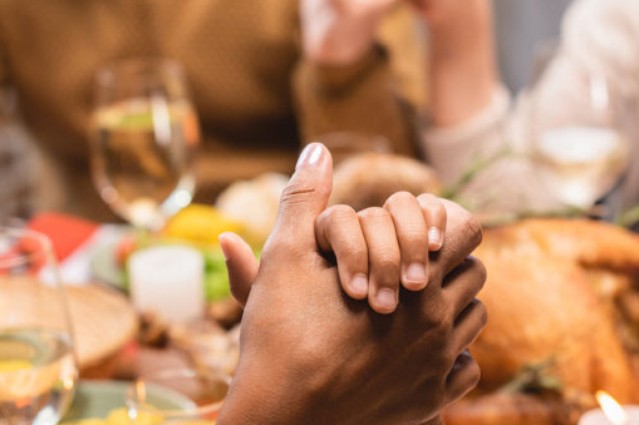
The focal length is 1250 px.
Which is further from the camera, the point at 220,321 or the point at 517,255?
the point at 220,321

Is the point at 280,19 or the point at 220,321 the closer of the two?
the point at 220,321

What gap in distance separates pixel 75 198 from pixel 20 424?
1.53 metres

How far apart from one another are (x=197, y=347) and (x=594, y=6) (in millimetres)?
1222

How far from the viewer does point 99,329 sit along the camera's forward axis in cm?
120

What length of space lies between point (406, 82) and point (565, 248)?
1087 millimetres

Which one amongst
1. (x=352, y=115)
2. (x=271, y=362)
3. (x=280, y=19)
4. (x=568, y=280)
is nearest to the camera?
(x=271, y=362)

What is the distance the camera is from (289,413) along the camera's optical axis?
593 mm

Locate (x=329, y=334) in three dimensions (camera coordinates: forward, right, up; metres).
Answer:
(0.60, 0.00, -0.06)

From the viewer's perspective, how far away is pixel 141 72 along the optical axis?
4.77ft

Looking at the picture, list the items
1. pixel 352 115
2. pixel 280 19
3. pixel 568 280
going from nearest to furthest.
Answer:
pixel 568 280
pixel 352 115
pixel 280 19

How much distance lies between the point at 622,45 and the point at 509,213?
40.0 inches

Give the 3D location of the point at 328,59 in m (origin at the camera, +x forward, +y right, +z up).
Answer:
(1.83, 0.01, 0.22)

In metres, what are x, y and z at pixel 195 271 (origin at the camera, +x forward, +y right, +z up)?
(1.32, -0.13, -0.06)

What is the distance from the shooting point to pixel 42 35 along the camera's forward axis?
90.0 inches

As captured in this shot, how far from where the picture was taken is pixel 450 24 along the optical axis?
69.5 inches

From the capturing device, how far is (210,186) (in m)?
2.23

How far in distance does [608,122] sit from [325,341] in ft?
2.95

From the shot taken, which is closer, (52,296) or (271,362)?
(271,362)

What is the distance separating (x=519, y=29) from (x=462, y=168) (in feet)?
6.82

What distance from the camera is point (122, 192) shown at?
1.42 m

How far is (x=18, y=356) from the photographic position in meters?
0.89

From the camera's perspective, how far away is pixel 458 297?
0.63 metres
